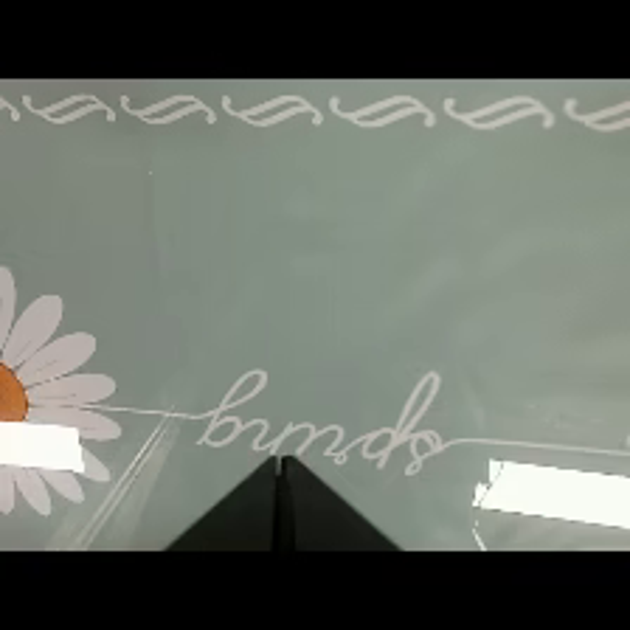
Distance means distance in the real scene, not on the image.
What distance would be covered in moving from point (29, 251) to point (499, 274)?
7.02 inches

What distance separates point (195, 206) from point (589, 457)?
177 mm

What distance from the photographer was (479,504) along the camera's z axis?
0.27 meters

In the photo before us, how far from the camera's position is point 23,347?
0.27 m

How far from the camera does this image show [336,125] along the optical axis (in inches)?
8.50

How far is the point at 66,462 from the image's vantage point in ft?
0.96

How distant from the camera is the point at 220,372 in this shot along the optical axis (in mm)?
261

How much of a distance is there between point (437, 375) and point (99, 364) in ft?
0.45

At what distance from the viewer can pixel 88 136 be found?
23.3 cm

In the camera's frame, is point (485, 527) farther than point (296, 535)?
Yes

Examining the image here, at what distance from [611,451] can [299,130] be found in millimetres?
167

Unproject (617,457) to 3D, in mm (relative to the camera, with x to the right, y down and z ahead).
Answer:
(131, 40, 247)

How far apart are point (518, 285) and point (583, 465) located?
79mm

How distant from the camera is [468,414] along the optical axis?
0.819 ft

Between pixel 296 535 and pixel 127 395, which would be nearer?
pixel 296 535

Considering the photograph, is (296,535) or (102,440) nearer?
(296,535)

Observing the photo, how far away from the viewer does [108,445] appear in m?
0.28

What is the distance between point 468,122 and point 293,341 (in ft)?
0.32

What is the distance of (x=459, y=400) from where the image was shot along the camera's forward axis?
0.813ft

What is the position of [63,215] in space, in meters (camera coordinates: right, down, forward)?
(-0.081, -0.052, 0.247)

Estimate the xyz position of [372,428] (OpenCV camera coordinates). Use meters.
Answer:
(0.040, 0.031, 0.259)
